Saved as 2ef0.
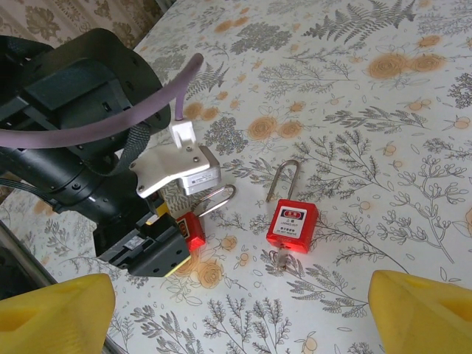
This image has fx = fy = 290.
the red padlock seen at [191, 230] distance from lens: 32.2 cm
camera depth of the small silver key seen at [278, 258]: 26.2 cm
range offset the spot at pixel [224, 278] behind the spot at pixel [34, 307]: 22.6 cm
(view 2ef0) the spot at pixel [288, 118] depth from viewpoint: 38.0 cm
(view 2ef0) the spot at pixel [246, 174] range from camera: 35.9 cm
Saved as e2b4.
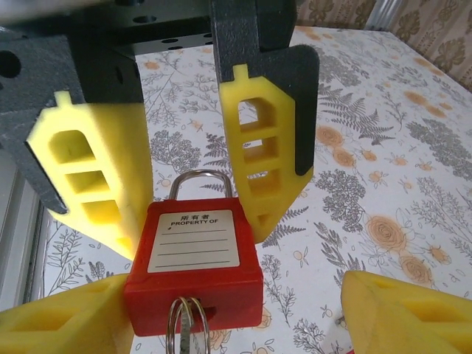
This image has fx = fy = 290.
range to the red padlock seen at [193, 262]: 8.4 cm
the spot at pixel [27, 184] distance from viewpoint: 26.1 cm
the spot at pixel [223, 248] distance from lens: 9.0 cm
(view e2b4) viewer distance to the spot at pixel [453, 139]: 43.4 cm
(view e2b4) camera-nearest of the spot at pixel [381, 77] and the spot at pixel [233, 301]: the spot at pixel [233, 301]
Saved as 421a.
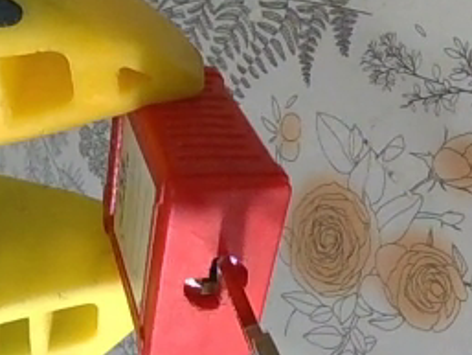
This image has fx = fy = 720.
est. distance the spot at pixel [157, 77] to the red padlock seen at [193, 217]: 2.8 cm
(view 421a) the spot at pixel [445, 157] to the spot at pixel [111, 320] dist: 11.3 cm
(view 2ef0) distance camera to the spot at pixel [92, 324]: 8.1 cm
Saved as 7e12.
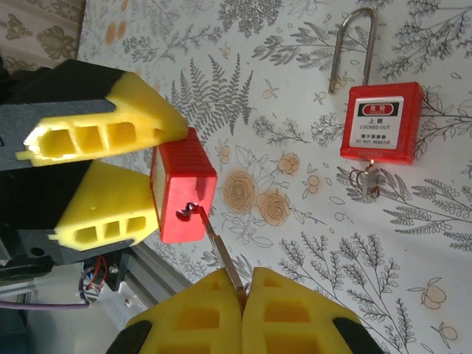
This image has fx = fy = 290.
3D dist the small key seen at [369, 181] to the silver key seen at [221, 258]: 12.0 cm
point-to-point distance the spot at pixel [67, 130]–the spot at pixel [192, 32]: 25.6 cm
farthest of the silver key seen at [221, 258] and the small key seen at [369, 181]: the small key
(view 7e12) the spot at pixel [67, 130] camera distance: 11.4 cm
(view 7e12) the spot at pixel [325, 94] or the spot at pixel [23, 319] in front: the spot at pixel [325, 94]
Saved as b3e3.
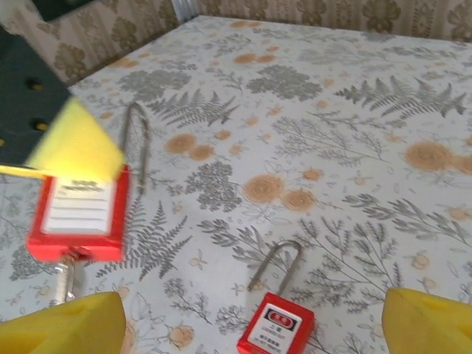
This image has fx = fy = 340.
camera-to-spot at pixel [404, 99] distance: 42.0 cm
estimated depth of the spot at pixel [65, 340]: 6.8 cm
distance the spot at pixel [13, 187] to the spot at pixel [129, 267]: 24.9 cm
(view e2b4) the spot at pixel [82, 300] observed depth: 7.2 cm
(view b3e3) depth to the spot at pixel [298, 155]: 38.5 cm
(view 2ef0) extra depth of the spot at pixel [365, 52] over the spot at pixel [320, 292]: 13.3 cm
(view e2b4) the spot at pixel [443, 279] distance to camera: 26.8 cm
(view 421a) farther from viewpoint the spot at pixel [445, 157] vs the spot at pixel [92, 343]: the spot at pixel [445, 157]
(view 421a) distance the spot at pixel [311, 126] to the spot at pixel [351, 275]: 5.5 cm
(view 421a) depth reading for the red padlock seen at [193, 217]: 10.9 cm
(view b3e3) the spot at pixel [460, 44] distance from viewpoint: 49.0 cm
